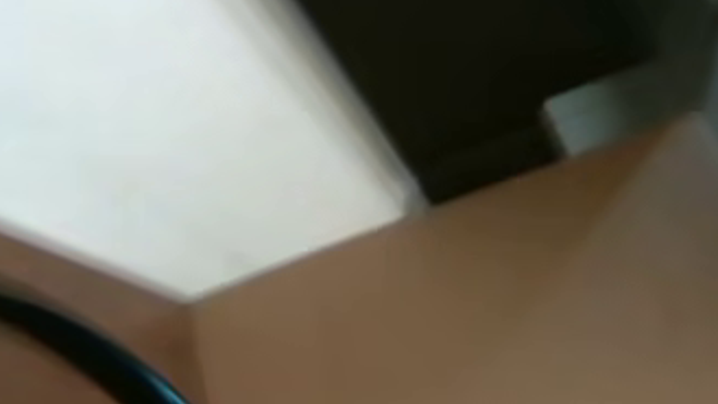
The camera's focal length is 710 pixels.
Query: For pixel (644, 367) and pixel (359, 287), which is farther from the camera?
Result: Of pixel (644, 367) and pixel (359, 287), the camera is farther from pixel (359, 287).
Query: Depth estimate for pixel (238, 127), please.
Result: The camera is separated from pixel (238, 127) by 702 mm.
Query: distance camera pixel (703, 370)
Result: Measured from the camera, pixel (703, 370) is 850 mm away.
Query: distance from camera to pixel (638, 164)?
Result: The depth of pixel (638, 164) is 953 mm.
Query: How far into the scene is pixel (234, 346), counting from the camera?
Result: Pixel (234, 346) has a depth from the camera of 1022 mm.
Query: 2000 mm — is pixel (524, 263) closer than that to the camera? Write 1 for yes and 0 for no.
Result: 1
